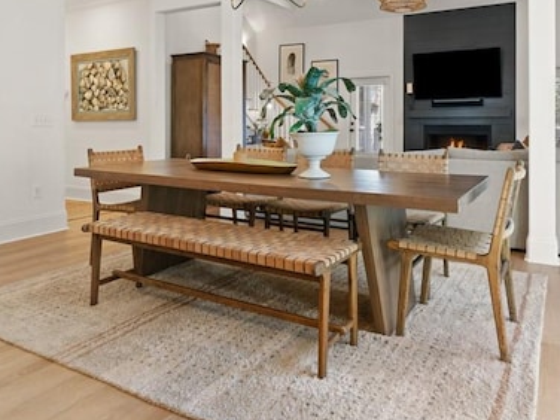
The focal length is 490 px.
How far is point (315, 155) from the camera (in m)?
2.332
